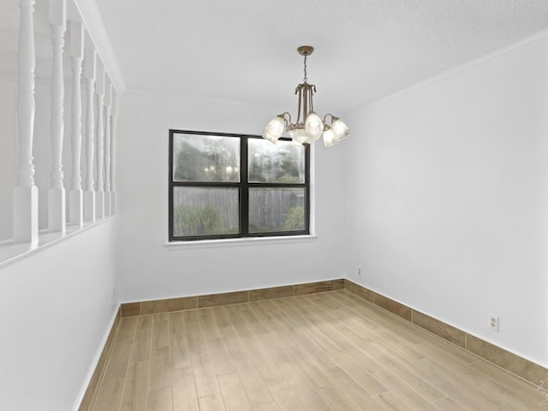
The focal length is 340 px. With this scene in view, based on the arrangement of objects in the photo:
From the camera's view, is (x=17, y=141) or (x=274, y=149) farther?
(x=274, y=149)

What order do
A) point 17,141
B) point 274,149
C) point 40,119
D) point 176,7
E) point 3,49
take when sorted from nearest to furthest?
point 17,141 → point 176,7 → point 3,49 → point 40,119 → point 274,149

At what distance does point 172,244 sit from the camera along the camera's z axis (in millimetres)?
3856

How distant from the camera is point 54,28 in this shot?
1677 mm

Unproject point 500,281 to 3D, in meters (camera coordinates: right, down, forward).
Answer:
(1.77, 0.59, 2.59)

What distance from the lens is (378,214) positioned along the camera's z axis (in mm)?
4002

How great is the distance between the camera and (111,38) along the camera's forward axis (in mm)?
2475

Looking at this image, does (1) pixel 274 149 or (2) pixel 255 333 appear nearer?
(2) pixel 255 333

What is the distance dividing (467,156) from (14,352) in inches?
125

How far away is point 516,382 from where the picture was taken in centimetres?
236

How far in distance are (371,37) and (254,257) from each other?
274cm

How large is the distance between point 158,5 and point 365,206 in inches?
123

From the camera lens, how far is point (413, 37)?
2.38 m

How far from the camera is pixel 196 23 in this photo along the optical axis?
224cm

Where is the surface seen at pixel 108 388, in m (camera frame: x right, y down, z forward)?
(-1.13, 1.25, 2.34)

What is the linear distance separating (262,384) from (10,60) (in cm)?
353

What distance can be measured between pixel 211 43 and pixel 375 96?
6.83 ft

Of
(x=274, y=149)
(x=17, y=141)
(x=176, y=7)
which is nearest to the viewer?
(x=17, y=141)

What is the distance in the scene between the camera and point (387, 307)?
380 cm

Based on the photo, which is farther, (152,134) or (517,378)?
(152,134)

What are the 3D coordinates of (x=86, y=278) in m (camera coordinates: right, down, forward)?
(-1.19, 0.46, 2.18)

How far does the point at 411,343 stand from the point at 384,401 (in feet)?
3.25

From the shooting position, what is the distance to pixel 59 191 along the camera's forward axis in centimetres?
166
